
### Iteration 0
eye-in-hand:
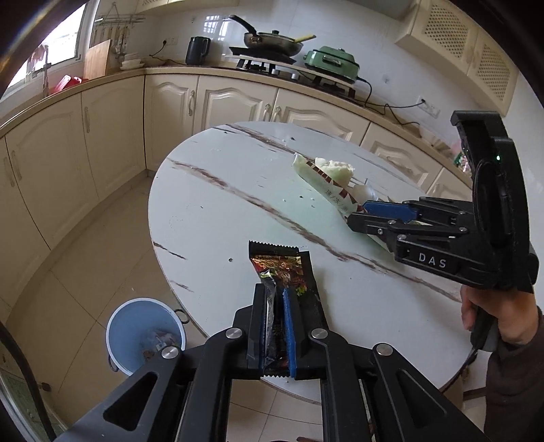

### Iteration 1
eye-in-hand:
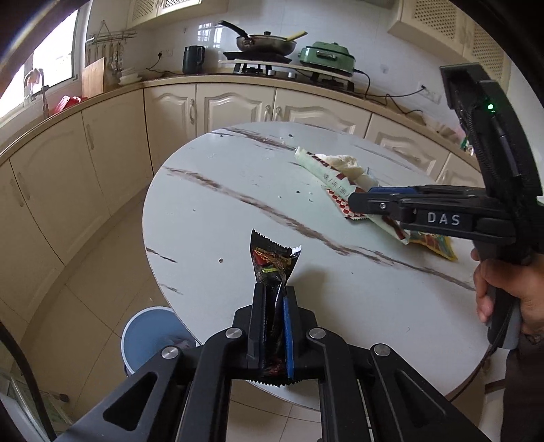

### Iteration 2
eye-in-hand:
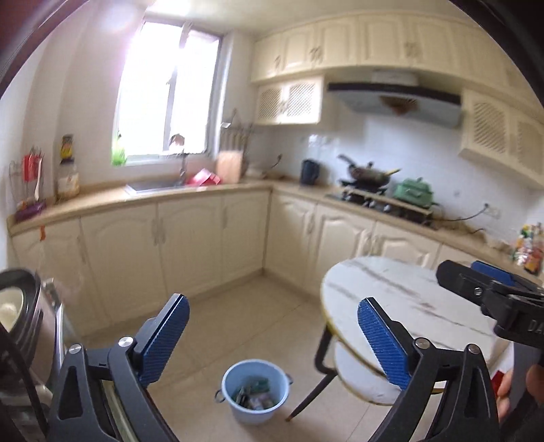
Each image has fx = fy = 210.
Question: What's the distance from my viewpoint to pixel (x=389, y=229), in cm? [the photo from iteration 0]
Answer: 18.2

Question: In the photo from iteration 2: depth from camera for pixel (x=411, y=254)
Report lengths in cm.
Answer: 101.9

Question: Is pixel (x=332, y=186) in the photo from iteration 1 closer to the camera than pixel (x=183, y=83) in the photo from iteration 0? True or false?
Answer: true

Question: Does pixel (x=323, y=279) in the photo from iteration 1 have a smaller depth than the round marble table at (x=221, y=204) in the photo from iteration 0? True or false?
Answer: true

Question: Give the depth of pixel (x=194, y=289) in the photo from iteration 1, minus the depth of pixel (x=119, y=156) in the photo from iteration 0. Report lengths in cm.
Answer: -84.5

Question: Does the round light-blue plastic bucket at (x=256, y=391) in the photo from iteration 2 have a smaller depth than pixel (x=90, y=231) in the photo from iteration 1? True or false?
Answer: true

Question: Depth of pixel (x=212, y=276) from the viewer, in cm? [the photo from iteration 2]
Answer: 135.8

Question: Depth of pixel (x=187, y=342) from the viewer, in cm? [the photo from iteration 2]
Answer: 110.2

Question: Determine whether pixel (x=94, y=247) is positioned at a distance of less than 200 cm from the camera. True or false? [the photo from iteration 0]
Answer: true

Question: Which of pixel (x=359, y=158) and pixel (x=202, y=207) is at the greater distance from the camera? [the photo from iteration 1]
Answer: pixel (x=359, y=158)

